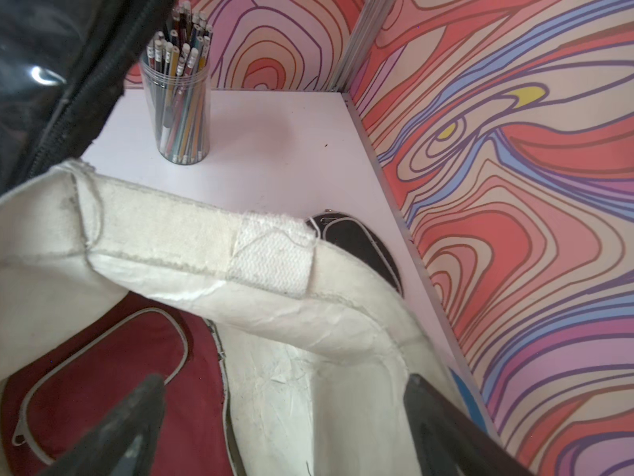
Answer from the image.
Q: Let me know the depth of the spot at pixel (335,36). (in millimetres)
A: About 556 millimetres from the camera.
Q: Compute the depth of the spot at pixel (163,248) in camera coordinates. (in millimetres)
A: The depth is 115 millimetres.
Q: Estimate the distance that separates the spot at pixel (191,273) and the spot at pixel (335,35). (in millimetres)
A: It's about 601 millimetres.
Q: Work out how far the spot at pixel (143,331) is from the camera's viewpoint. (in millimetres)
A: I'd say 276 millimetres.
